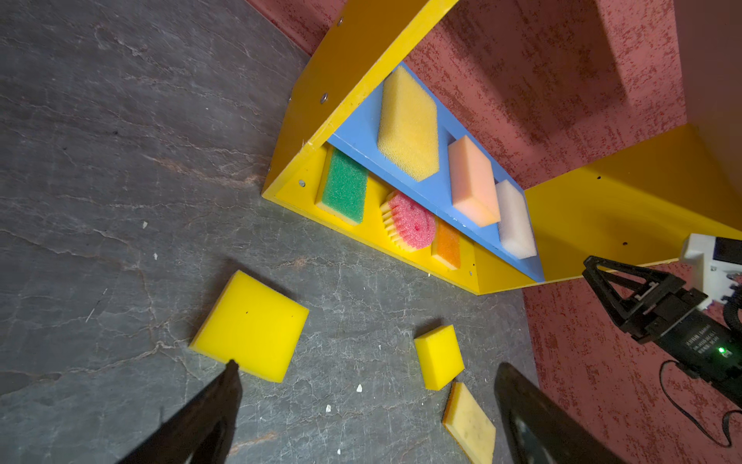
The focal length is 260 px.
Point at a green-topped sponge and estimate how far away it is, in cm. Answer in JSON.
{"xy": [341, 194], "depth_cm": 37.2}
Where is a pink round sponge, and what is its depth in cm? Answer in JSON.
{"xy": [408, 219], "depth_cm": 42.6}
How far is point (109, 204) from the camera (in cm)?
22.8
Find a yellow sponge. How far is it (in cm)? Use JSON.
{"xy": [408, 126], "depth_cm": 27.1}
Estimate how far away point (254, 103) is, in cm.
35.8
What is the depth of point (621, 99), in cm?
50.2
